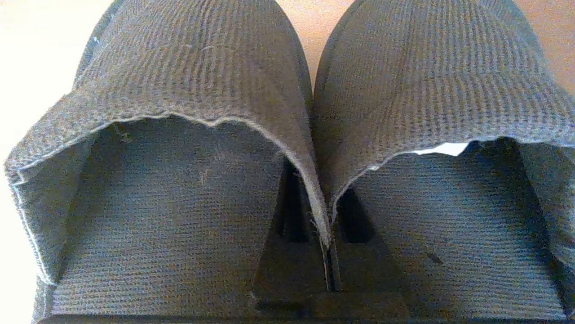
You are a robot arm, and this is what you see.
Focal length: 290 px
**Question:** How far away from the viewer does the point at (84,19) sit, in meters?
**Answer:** The point at (84,19) is at a depth of 0.231 meters.

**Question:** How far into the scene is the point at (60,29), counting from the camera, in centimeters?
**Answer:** The point at (60,29) has a depth from the camera of 22.7 centimeters.

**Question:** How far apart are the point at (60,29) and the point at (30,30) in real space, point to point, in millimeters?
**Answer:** The 3D distance between the point at (60,29) and the point at (30,30) comes to 23 millimeters.

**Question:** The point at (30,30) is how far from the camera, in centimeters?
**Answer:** In camera coordinates, the point at (30,30) has a depth of 22.7 centimeters.

